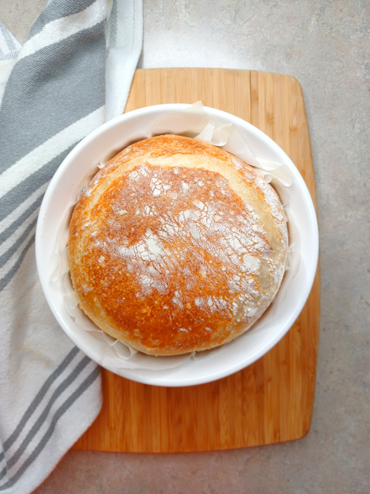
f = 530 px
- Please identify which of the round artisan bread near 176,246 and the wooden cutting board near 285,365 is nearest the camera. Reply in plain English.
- Of the wooden cutting board near 285,365 and the round artisan bread near 176,246, the one nearer the lens is the round artisan bread.
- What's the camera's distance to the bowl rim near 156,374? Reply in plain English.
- In this image, the depth of the bowl rim near 156,374 is roughly 18.6 inches.
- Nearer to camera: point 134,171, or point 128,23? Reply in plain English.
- Depth-wise, of point 134,171 and point 128,23, the nearer is point 134,171.
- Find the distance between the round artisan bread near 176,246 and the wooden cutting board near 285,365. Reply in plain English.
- Taking depth into account, the round artisan bread near 176,246 and the wooden cutting board near 285,365 are 8.2 inches apart.
